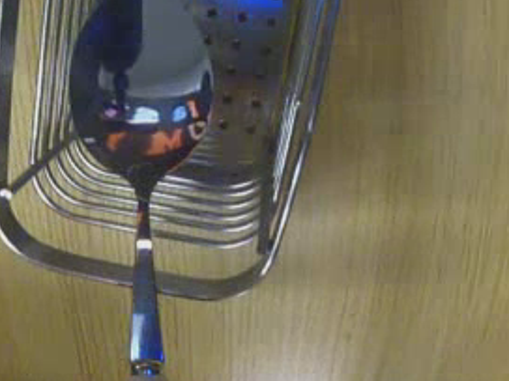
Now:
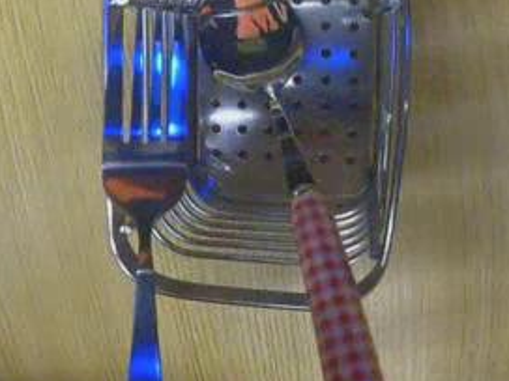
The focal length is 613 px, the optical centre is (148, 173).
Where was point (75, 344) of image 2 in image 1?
out of view
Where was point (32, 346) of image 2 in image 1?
out of view
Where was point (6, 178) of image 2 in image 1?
out of view
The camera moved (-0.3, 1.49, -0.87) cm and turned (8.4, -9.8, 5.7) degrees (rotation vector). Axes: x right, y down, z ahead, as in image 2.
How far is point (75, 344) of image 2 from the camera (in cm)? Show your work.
Same point in image 1: out of view, so can't triangulate
Depth ≈ 31.0 cm
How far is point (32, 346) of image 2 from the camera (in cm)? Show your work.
Same point in image 1: out of view, so can't triangulate
Depth ≈ 32.1 cm
